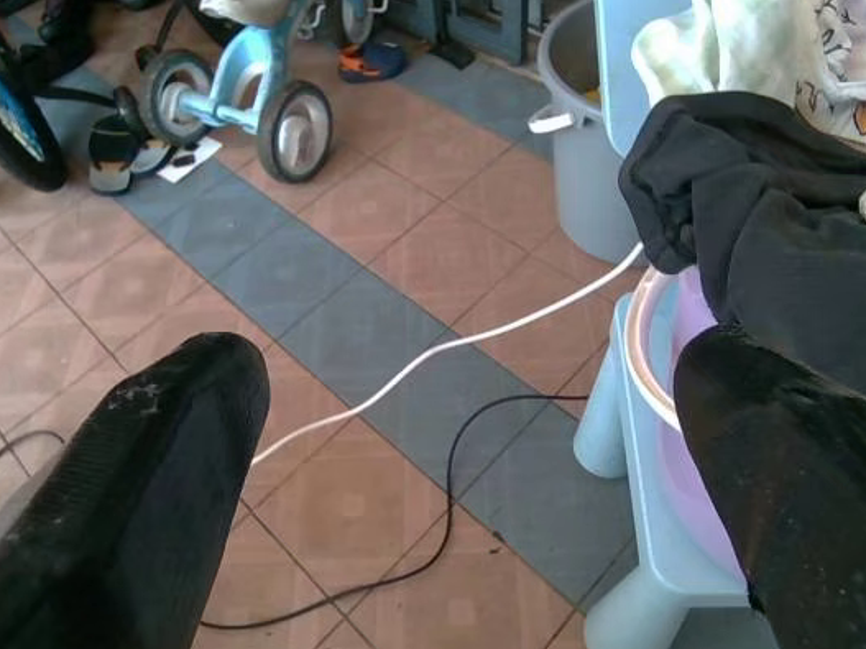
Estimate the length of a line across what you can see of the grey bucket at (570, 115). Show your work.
Physical size ~ 34.7 cm
Opposite edges: (553, 22), (597, 257)
Size in pixels = sqrt((597 - 553)**2 + (257 - 22)**2) = 239 px
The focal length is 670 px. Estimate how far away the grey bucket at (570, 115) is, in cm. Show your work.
Depth = focal length * physical size / size in pixels = 670 * 34.7 / 239 = 97.3 cm
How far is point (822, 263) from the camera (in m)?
0.222
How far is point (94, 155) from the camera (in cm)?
125.6
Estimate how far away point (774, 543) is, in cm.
7.5
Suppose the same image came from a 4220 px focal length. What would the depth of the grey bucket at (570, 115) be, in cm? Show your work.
Depth = focal length * physical size / size in pixels = 4220 * 34.7 / 239 = 612.7 cm
